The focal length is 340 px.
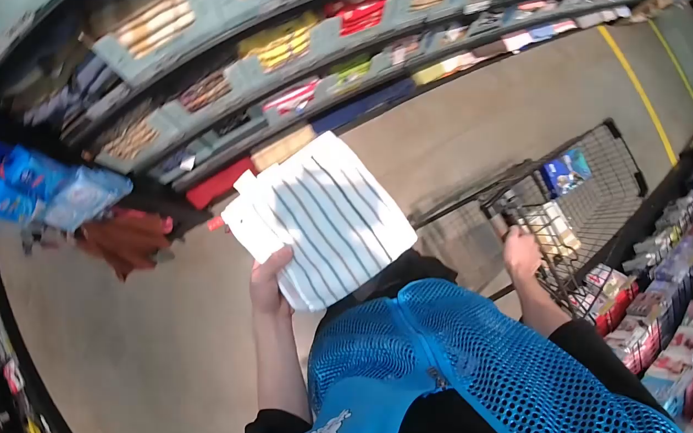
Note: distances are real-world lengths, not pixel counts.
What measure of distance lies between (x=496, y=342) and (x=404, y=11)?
0.808m

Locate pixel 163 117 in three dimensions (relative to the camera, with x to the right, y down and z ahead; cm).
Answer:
(-42.3, -22.5, 66.9)

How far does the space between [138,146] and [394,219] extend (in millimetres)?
650

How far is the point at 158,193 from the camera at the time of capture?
1050 millimetres

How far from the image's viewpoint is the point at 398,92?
1.401 meters

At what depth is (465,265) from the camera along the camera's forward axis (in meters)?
1.529

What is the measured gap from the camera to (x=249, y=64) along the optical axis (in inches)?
26.48

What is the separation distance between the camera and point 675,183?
5.250 ft

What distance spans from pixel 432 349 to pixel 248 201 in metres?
0.275

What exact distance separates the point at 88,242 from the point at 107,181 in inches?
15.73

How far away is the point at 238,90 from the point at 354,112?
0.707 metres

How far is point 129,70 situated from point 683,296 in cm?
184.7

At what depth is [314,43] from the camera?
2.387 ft

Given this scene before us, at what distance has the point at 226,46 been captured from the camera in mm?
584

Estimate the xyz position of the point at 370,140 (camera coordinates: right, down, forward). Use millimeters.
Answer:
(104, -341, 1484)

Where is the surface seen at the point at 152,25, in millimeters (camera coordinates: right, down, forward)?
(-324, -309, 419)

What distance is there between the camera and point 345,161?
0.412 meters

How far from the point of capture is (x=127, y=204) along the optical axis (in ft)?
3.044
